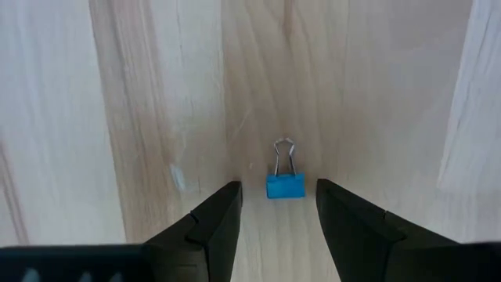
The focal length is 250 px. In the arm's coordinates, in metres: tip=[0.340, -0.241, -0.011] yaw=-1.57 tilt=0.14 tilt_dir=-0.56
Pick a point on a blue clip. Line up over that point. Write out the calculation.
Blue clip: at (285, 186)
Going straight down, the gripper lands at: (276, 187)
Error right in the picture ≈ 0.003 m
Error up in the picture ≈ 0.005 m
Picture right, in the arm's axes = (cos(yaw), sin(yaw)) = (cos(-1.57), sin(-1.57)) = (0.001, -1.000)
Picture up, in the arm's axes = (-sin(yaw), cos(yaw)) = (1.000, 0.001)
Move = error right · picture right + error up · picture up = 0.003 · (0.001, -1.000) + 0.005 · (1.000, 0.001) = (0.005, -0.003) m
New position = tip + move = (0.340, -0.241) + (0.005, -0.003) = (0.345, -0.244) m
Length of the move = √(0.005² + (-0.003)²) = 0.006 m
Lined up already (within 0.02 m)? 0.006 < 0.02, so yes
